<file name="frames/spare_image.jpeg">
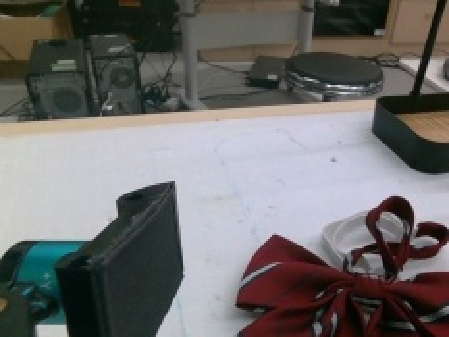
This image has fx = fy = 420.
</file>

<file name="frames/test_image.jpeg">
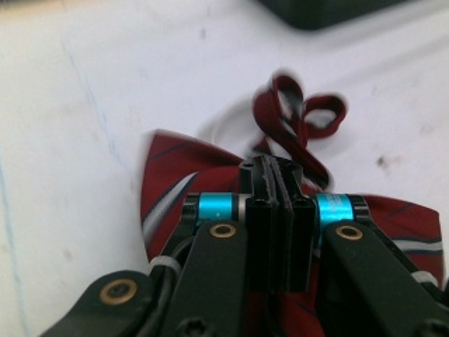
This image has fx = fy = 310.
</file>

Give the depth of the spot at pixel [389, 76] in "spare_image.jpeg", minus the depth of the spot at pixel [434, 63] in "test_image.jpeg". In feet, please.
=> 7.8 feet.
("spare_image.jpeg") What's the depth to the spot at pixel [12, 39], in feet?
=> 7.4 feet.
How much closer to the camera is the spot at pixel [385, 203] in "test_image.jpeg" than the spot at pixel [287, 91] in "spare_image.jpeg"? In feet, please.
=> 7.1 feet.
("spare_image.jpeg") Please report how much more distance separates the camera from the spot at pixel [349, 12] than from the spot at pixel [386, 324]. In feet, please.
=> 8.7 feet.
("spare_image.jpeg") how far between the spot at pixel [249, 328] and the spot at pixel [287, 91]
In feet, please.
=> 7.2 feet.
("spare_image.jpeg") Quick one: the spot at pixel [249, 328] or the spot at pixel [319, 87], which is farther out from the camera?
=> The spot at pixel [319, 87].
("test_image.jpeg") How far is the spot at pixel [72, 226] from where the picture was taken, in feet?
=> 0.5 feet.
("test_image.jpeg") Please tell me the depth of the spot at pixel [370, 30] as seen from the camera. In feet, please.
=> 0.8 feet.
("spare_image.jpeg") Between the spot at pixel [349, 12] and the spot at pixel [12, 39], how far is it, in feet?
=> 6.7 feet.
